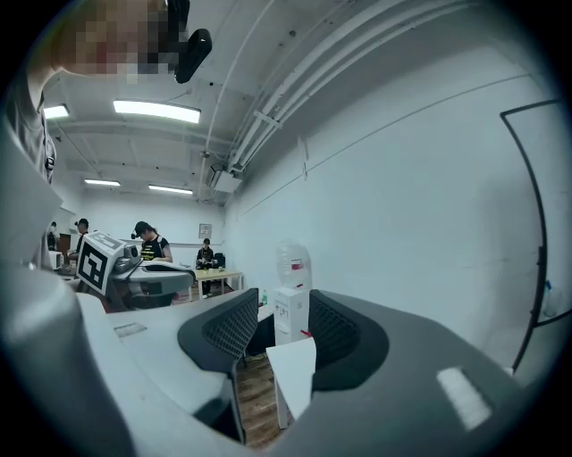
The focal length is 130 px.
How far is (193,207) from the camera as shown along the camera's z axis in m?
4.084

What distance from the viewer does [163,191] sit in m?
3.286

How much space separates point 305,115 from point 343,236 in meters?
1.667

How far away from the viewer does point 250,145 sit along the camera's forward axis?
176.4 cm

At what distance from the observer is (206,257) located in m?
2.981

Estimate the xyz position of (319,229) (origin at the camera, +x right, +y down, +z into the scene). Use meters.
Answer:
(0.333, 0.037, 1.275)

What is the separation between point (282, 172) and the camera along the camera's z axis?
1.844 meters

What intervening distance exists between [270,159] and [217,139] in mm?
1155

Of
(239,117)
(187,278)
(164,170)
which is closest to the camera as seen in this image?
(187,278)

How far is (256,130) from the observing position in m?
1.446

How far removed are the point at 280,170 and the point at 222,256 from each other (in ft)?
12.653

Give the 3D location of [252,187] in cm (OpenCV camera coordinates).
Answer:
(-67.6, -79.6, 271.8)

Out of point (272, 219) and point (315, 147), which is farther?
point (272, 219)

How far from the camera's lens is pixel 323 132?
128.6 cm

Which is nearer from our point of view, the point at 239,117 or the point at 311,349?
the point at 311,349

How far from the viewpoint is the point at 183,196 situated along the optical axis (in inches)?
149.53

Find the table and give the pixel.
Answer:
(296,374)

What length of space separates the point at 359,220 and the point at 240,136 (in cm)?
213.3
